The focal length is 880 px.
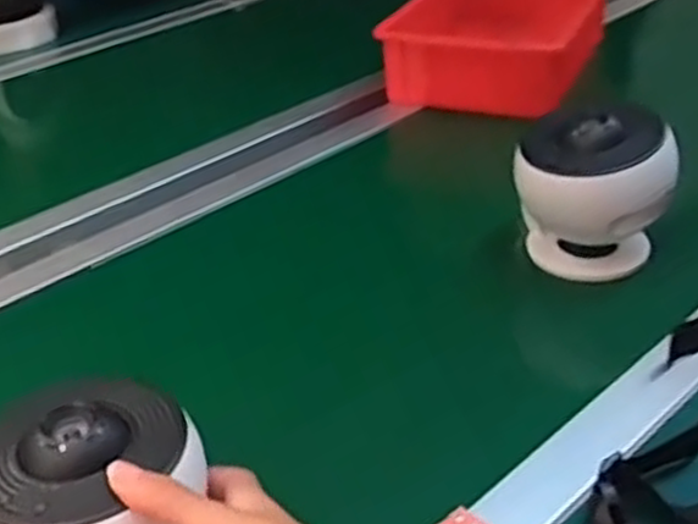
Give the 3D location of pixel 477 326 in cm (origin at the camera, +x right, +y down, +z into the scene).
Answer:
(10.5, 5.3, 72.2)

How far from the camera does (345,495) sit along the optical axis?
81.9cm

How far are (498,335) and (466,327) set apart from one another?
0.029m

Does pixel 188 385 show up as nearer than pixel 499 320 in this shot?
No

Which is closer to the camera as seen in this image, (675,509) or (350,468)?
(675,509)

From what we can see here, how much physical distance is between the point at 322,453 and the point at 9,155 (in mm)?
1013

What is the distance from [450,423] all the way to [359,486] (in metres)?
0.122

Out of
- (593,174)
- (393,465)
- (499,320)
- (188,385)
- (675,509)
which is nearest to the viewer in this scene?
(675,509)

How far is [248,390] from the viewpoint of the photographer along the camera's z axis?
87.4cm

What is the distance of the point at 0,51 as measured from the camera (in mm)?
1258

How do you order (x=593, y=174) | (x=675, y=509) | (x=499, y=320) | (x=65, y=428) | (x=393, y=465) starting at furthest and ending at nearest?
(x=393, y=465), (x=499, y=320), (x=593, y=174), (x=675, y=509), (x=65, y=428)

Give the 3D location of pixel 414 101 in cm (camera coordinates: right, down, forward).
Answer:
(7.3, -18.0, 98.3)

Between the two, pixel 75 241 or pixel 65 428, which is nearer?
pixel 65 428

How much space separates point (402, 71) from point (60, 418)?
0.652 m

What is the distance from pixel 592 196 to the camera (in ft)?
2.063

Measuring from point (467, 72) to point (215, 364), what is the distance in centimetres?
40.3

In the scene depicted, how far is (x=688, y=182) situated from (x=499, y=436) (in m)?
0.430

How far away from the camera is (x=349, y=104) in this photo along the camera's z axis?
40.01 inches

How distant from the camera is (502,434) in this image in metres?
0.720

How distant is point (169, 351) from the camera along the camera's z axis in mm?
891

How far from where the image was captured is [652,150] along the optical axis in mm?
651

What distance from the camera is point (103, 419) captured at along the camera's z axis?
0.417m

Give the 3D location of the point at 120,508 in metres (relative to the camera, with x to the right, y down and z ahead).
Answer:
(-0.100, 0.107, 0.383)
